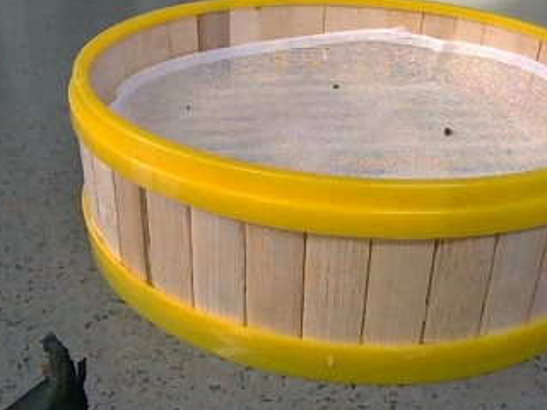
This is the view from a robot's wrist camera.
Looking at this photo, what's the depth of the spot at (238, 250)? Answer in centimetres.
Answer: The spot at (238, 250) has a depth from the camera of 19.3 cm.
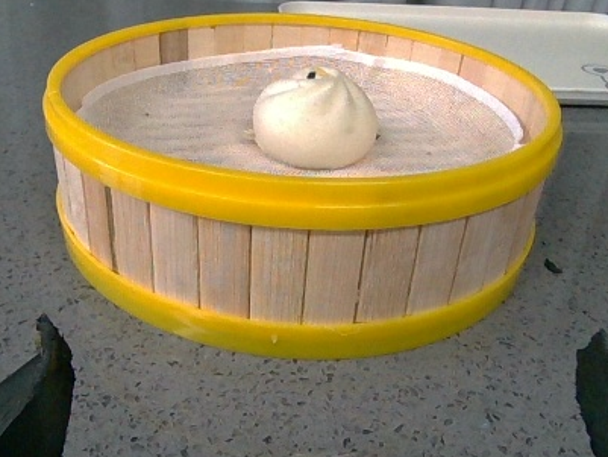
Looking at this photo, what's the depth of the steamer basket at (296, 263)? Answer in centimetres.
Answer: The steamer basket at (296, 263) has a depth from the camera of 19.0 cm.
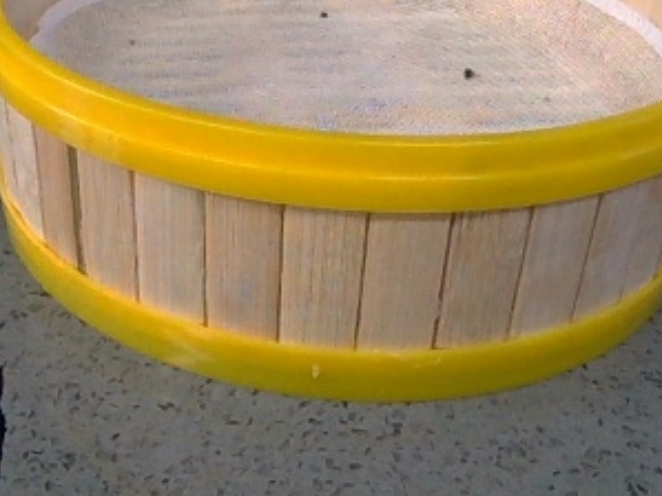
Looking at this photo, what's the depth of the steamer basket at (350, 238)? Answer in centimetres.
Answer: The steamer basket at (350, 238) has a depth from the camera of 18.6 cm.
